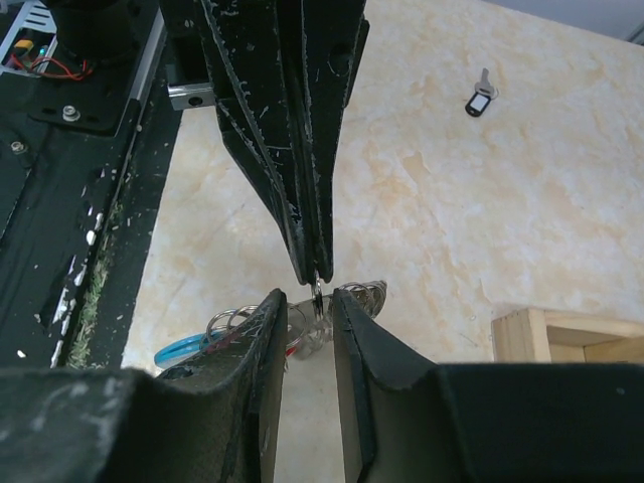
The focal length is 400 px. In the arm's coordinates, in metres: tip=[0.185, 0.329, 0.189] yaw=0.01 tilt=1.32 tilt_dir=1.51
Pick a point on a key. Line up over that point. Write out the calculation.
Key: pixel (482, 98)
Spot straight below the gripper: (257, 364)
Gap right in the picture ≈ 0.254 m
Gap up in the picture ≈ 0.325 m
Picture right, in the arm's axes = (cos(yaw), sin(yaw)) = (cos(0.01), sin(0.01)) = (1.000, 0.010)
Picture up, in the arm's axes = (-sin(yaw), cos(yaw)) = (-0.010, 1.000)
Move = gap right × picture right + gap up × picture up = 0.254 × (1.000, 0.010) + 0.325 × (-0.010, 1.000) = (0.251, 0.328) m
Goal = tip + move = (0.185, 0.329) + (0.251, 0.328) = (0.436, 0.657) m
Length of the move = √(0.251² + 0.328²) = 0.413 m
Lined up before the move (within 0.02 m)? 0.413 ≥ 0.02, so no
